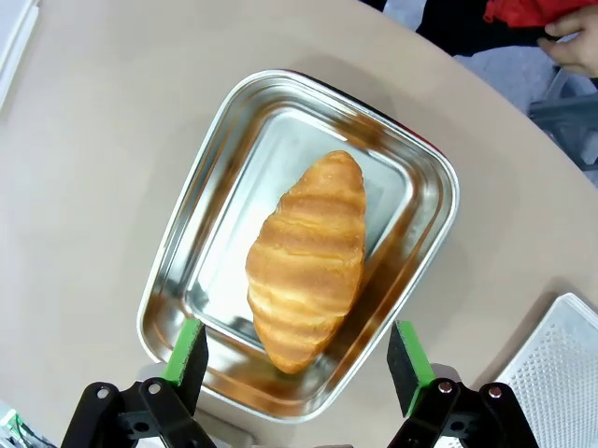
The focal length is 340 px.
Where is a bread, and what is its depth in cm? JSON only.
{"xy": [309, 259], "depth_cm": 17.8}
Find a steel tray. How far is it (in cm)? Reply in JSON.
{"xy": [243, 188], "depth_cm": 21.1}
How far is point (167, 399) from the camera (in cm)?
8.4
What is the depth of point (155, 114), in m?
0.207
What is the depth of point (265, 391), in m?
0.207
